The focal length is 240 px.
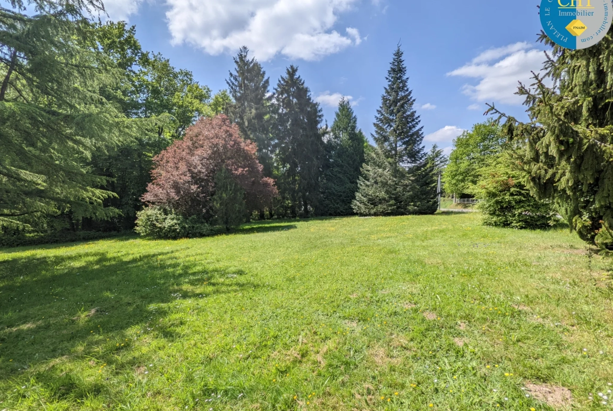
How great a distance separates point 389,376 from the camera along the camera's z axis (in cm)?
270

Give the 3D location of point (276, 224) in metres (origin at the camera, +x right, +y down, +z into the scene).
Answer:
(-2.45, 1.61, 20.03)

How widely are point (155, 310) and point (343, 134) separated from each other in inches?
1187

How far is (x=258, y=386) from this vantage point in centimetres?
263

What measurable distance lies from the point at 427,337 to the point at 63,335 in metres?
5.61

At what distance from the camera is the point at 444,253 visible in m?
7.63

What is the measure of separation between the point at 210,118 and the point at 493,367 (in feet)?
67.6

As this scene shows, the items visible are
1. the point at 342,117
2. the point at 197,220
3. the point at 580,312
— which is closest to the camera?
the point at 580,312

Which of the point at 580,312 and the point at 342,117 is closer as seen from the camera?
the point at 580,312

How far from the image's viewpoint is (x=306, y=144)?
91.5 ft

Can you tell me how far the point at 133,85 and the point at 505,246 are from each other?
29.6 metres

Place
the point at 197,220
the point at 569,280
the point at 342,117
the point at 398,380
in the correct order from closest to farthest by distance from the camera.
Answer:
1. the point at 398,380
2. the point at 569,280
3. the point at 197,220
4. the point at 342,117

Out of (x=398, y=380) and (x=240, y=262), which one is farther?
(x=240, y=262)

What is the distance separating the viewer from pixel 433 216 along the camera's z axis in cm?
1917

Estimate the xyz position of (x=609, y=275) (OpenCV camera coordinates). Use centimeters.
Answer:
(492, 113, 392)

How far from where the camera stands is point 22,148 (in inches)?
251

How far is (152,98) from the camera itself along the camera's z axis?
22938 millimetres

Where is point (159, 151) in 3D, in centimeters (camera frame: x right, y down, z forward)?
(-1299, -477, 2138)

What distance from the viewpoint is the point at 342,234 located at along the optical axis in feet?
41.7

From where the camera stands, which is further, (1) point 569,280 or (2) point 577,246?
(2) point 577,246

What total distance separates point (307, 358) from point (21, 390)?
3.19 metres

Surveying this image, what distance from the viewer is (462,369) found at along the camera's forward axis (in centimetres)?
274

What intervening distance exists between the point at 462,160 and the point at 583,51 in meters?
33.2
